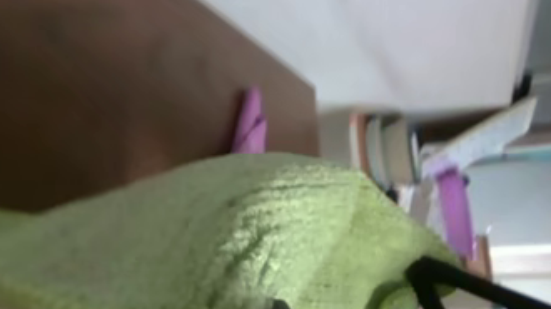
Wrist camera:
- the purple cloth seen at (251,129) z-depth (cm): 65
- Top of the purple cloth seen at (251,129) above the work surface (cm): 2
